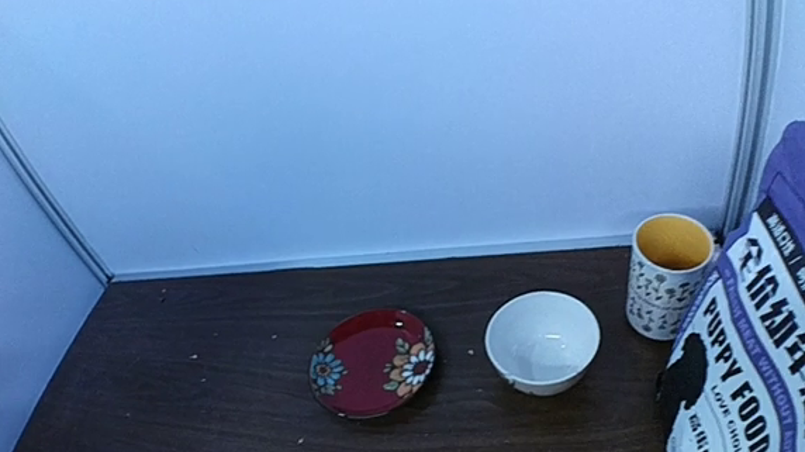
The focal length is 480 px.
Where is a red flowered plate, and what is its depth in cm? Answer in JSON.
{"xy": [373, 361], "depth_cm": 57.4}
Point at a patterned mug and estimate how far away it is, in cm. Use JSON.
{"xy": [674, 248], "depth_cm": 46.9}
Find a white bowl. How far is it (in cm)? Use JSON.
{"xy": [542, 337], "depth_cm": 51.1}
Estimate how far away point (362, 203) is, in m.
0.677
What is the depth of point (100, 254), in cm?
89.3
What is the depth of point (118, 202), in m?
0.773
